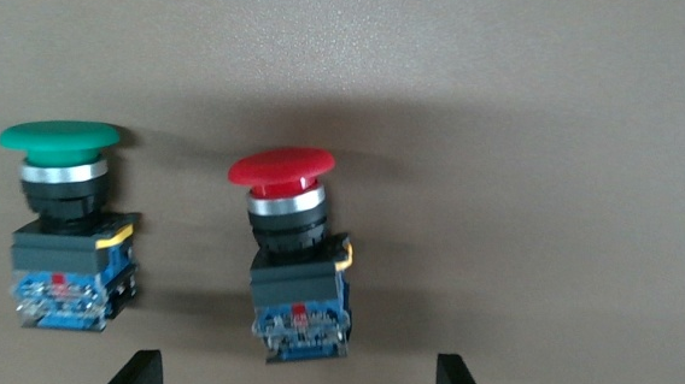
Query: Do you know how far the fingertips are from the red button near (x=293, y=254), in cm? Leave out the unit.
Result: 3.9
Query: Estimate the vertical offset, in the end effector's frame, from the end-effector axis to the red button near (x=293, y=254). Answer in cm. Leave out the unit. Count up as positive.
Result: 3.7
